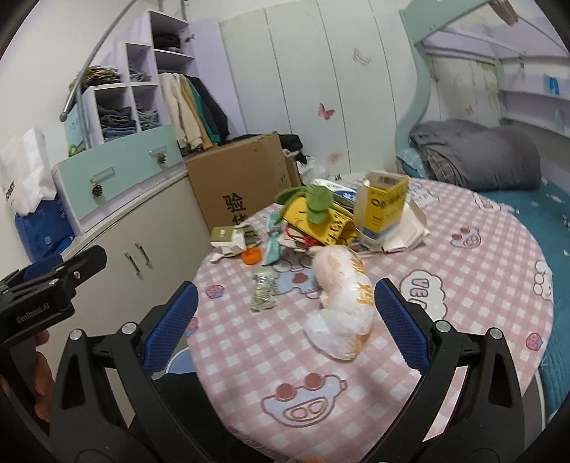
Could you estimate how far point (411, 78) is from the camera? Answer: 1.15 m
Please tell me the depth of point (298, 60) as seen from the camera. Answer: 1.26 m
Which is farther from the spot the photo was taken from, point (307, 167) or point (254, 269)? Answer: point (307, 167)
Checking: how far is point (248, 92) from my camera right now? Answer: 1.42 m
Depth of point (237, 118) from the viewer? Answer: 1.47 m
